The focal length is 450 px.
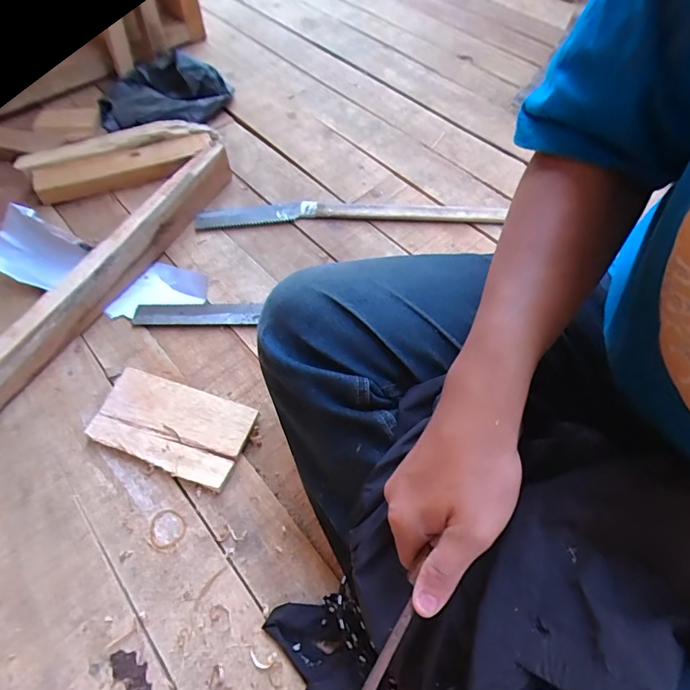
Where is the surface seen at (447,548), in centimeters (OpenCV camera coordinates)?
(5.7, 11.2, 24.8)

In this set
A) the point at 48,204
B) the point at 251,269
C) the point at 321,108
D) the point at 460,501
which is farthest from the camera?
the point at 321,108

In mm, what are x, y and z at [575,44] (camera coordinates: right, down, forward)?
(132, -171, 257)

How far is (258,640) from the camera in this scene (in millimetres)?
411

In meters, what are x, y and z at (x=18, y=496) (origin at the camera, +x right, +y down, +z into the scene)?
(-0.358, 0.166, 0.494)

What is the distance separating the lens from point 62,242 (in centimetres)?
64.0

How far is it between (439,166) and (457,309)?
506mm

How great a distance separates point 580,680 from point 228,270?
1.974ft

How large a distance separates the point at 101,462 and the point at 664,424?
53.5 centimetres

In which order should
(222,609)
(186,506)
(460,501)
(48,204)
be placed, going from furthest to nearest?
(48,204)
(186,506)
(222,609)
(460,501)

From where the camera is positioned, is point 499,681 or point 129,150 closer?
point 499,681

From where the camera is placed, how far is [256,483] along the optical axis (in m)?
0.494

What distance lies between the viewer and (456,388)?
27.3 cm

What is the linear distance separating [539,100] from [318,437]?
0.285 m

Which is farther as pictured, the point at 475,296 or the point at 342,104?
the point at 342,104

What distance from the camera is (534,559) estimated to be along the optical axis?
0.921 feet

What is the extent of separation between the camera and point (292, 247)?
2.276ft

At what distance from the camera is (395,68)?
39.93 inches

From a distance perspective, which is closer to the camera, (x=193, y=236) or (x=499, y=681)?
(x=499, y=681)

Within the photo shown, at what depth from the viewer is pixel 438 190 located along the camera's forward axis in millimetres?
751

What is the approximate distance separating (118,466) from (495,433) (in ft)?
1.424

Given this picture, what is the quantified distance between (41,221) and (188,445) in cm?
39.2

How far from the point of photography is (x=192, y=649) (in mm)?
411
